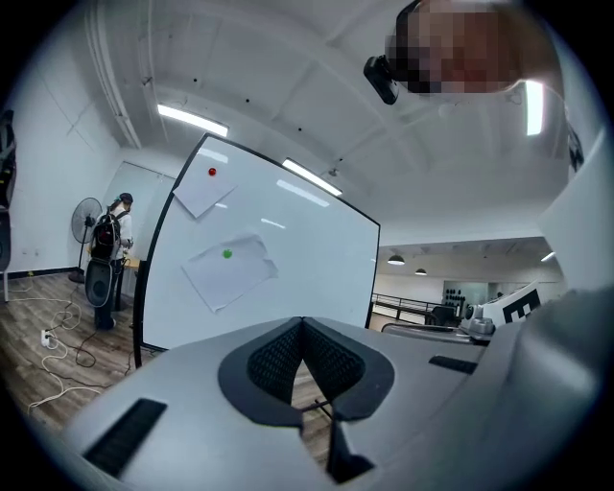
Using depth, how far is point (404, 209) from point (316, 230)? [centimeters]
376.7
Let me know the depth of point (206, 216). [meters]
0.454
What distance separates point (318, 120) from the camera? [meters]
2.003
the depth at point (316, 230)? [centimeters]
69.6
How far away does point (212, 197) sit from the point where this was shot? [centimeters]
45.9
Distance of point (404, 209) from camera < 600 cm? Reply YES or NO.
YES
